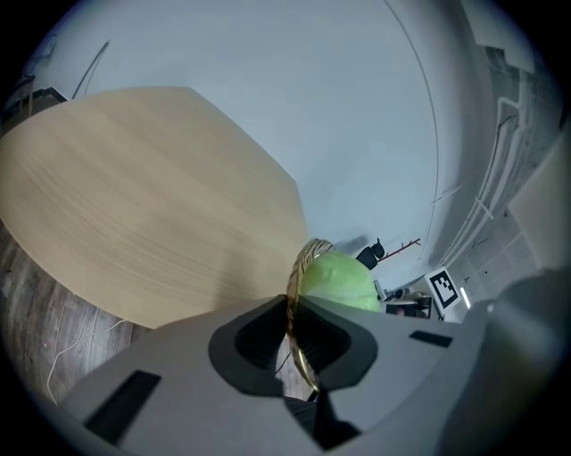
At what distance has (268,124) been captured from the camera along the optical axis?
73.8 centimetres

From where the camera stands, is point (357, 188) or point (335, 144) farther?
point (357, 188)

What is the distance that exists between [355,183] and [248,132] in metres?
0.973

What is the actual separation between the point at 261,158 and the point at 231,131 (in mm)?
225

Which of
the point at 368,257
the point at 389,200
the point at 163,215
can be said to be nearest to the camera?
the point at 163,215

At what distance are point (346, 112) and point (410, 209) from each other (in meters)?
1.550

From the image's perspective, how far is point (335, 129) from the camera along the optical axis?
780 millimetres

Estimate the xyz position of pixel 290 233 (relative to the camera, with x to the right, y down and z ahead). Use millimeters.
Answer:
(15, 24, 528)

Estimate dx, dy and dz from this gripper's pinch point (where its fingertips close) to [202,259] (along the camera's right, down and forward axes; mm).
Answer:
(-156, 3, 100)

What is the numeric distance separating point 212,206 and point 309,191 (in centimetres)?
98.4

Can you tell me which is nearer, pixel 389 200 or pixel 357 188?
pixel 357 188

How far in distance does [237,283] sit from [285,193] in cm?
57.3

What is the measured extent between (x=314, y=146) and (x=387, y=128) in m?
0.611

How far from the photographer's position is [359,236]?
1766mm

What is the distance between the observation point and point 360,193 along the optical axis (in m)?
1.209

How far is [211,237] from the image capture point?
24.8cm

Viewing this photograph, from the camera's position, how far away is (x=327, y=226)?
60.68 inches

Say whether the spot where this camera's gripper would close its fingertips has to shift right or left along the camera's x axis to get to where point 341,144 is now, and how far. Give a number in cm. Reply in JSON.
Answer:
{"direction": "right", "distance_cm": 39.4}

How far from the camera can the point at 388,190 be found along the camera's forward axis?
1.180 m

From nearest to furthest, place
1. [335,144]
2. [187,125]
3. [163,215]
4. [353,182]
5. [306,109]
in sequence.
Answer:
[163,215], [187,125], [306,109], [335,144], [353,182]

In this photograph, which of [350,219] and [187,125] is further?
[350,219]

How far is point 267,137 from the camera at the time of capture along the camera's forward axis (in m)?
0.802

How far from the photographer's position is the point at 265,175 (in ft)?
2.077

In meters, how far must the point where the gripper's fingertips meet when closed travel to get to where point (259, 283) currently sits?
0.201

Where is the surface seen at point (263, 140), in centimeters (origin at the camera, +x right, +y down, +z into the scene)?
(-15.5, -59.7, 81.3)

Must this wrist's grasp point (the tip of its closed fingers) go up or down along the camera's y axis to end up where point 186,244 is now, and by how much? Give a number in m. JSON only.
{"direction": "up", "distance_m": 0.025}

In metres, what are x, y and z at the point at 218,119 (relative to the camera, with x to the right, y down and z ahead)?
(-0.349, -0.554, 0.534)
